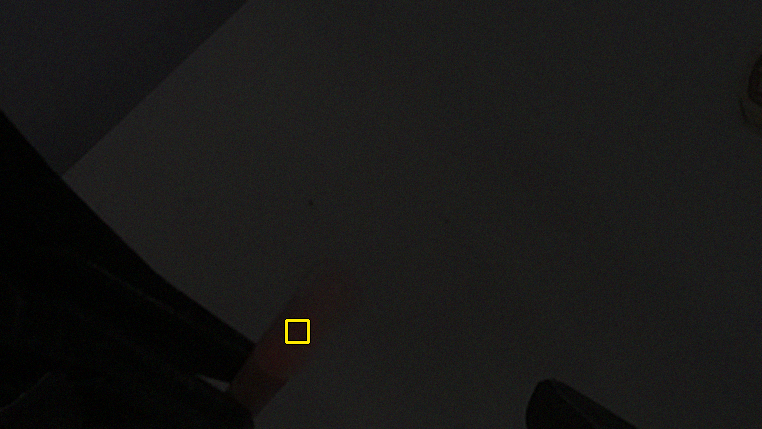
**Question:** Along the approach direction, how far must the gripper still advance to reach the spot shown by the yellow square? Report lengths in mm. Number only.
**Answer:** 29

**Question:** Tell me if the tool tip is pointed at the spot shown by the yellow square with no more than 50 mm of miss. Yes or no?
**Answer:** yes

